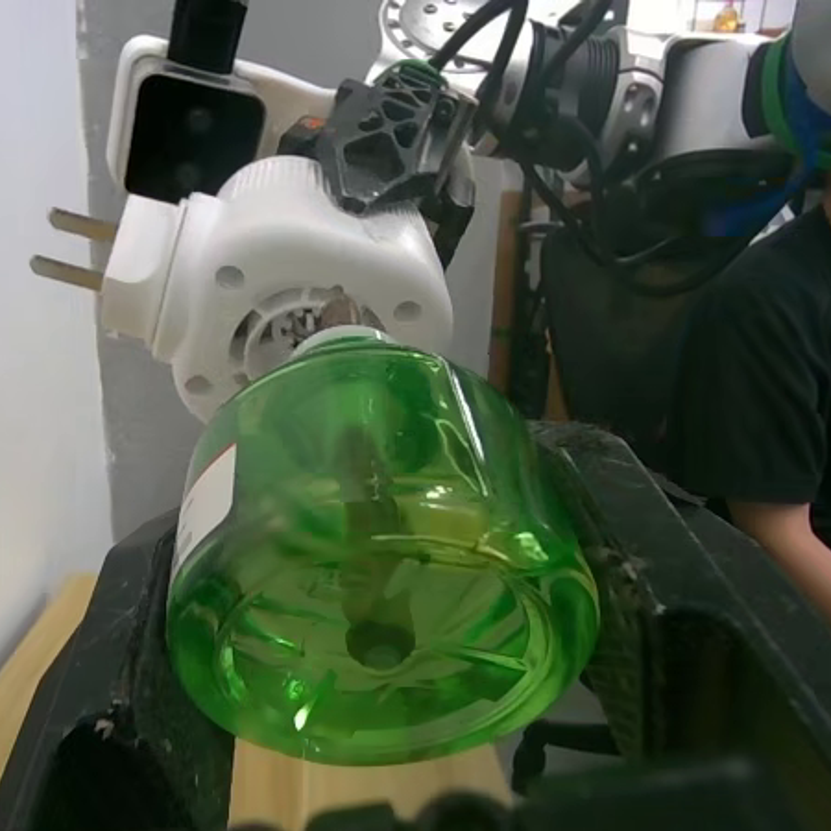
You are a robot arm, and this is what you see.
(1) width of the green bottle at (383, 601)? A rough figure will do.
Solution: 4 centimeters
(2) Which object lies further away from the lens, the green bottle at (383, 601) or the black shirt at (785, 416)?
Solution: The black shirt
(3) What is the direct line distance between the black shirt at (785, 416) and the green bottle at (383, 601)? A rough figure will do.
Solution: 95 centimeters
